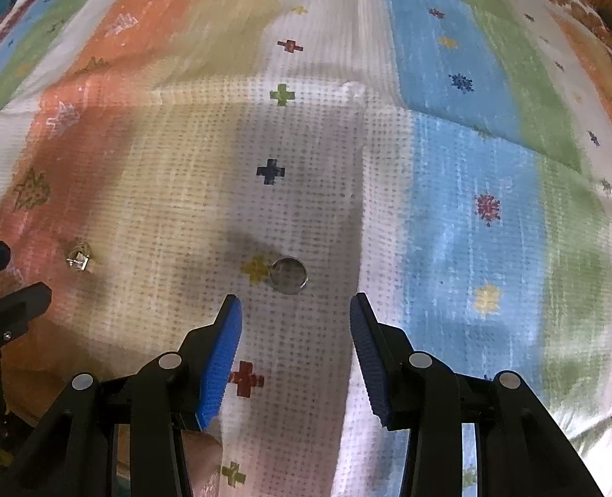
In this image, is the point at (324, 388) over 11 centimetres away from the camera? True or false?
True
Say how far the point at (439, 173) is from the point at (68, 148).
Roughly 26.8 centimetres
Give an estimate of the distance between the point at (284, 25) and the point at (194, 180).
Roughly 15.7 centimetres
